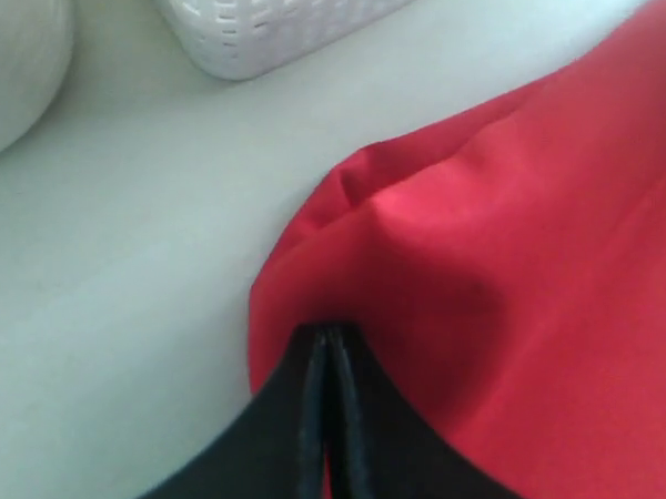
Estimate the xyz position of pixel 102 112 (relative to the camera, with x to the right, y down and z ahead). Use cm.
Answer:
(-6.8, -4.1, 15.9)

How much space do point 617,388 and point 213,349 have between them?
123 millimetres

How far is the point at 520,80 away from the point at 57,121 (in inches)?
5.81

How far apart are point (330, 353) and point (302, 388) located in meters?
0.014

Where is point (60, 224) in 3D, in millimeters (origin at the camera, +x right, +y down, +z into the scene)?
(-76, -7, 153)

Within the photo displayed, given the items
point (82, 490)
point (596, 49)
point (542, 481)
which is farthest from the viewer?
point (596, 49)

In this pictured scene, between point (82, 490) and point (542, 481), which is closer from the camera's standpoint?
point (82, 490)

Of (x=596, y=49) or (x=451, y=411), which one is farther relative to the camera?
(x=596, y=49)

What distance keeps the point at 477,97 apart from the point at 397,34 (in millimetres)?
34

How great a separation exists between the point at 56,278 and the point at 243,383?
5.9 cm

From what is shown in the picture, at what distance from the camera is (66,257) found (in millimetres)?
152

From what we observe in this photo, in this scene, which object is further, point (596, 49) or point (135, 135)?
point (596, 49)

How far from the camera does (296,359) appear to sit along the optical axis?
98 mm

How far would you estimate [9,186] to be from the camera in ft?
0.499

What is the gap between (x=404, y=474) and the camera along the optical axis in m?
0.067

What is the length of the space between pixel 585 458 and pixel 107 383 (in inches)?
5.47

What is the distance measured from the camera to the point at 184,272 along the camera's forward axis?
15.7cm

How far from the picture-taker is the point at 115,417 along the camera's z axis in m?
0.149

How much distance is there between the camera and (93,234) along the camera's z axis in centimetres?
15.4

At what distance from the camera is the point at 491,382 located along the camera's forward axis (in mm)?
167

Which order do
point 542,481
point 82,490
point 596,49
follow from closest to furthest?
point 82,490, point 542,481, point 596,49

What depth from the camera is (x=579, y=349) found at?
17.4cm

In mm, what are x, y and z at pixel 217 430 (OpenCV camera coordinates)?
(-32, 49, 153)
